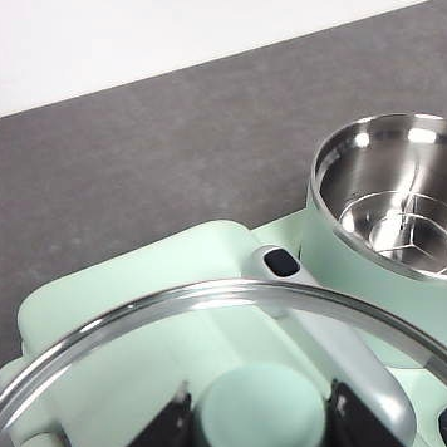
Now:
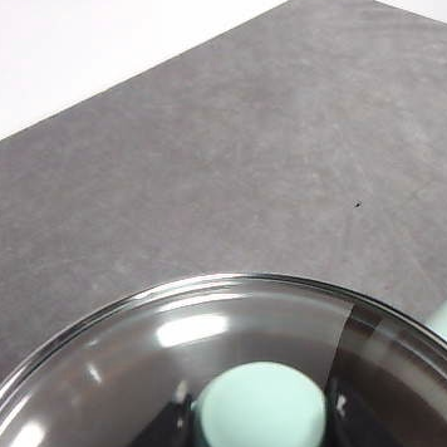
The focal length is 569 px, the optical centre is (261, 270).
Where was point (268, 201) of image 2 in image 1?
hidden
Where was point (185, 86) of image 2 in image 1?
[395, 33]
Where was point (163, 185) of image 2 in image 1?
[370, 94]
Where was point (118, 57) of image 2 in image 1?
[354, 3]
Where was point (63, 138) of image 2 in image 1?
[307, 52]
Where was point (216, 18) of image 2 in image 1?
out of view
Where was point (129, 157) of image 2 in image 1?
[349, 73]
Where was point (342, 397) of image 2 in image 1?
on the gripper
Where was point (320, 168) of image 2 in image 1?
out of view
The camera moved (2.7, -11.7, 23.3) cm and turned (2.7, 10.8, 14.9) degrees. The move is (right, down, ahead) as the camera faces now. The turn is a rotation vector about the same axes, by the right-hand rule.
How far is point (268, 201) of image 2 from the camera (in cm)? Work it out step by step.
In image 1: hidden, so can't triangulate
Estimated depth ≈ 45.8 cm
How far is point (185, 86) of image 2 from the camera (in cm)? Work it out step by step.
In image 1: (395, 33)
Lens distortion: small
With the camera's turn undone = (395, 33) rotated by (-2.7, -10.8, -14.9) degrees = (226, 55)
Parallax in x = 226 - 185 = 41 px
Pixels from centre = 226 - 261 = -35 px
Depth = (focal length · move right - pixels from centre · move ahead) / parallax = (569 · 2.7 - (-35) · 23.3) / 41 = (1536.3 - (-815.5)) / 41 = 2351.8 / 41 = 57.4 cm
